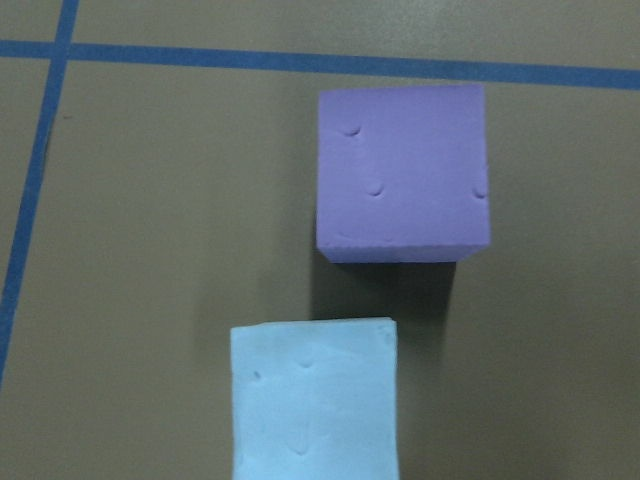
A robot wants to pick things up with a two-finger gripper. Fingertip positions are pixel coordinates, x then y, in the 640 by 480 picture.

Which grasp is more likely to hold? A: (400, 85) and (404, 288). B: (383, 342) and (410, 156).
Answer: A

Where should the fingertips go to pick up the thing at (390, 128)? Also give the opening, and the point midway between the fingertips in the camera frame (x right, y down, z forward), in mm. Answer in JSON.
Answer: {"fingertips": [[300, 186], [496, 181]], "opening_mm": 83, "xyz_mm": [32, -23, 197]}

